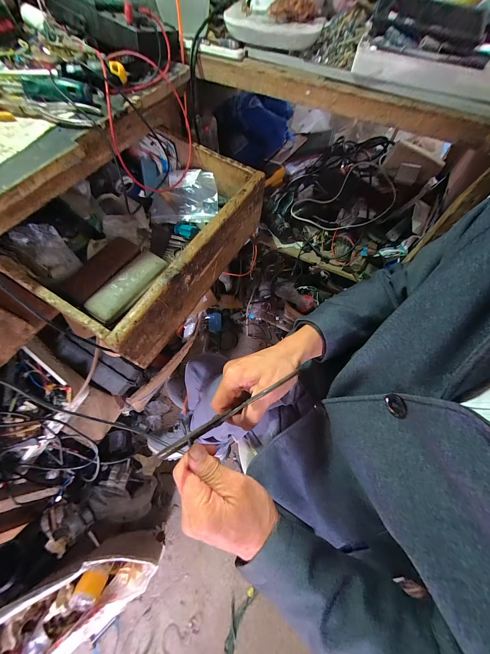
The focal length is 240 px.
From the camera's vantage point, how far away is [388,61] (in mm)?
360

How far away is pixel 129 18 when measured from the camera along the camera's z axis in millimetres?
356

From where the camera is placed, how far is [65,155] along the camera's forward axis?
317mm

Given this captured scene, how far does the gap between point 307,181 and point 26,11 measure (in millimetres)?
675

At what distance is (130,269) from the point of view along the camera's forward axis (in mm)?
421

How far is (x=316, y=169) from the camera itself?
0.777 m

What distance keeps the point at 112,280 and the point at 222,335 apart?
26.67 inches

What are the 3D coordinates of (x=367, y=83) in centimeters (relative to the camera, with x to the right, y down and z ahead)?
(18.9, -37.6, 37.1)

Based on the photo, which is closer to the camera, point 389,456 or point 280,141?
point 389,456

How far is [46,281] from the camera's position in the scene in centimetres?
38.8

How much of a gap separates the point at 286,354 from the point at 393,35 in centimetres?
50.9

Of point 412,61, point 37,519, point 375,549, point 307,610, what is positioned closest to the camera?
point 307,610

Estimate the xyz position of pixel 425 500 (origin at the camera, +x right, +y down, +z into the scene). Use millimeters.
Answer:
(137, 132, 183)

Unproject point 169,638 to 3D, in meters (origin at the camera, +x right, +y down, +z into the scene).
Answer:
(-0.214, 0.888, 0.687)

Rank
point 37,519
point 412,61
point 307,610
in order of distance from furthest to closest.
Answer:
point 37,519
point 412,61
point 307,610

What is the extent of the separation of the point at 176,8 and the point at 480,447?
0.701 meters

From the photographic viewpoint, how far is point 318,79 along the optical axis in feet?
1.321

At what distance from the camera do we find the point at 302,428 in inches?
14.73

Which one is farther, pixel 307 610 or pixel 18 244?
pixel 18 244

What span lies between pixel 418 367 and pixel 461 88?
17.24 inches

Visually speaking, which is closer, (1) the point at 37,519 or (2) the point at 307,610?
(2) the point at 307,610

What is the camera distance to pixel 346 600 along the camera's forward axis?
218 mm

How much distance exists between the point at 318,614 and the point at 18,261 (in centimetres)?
57.4
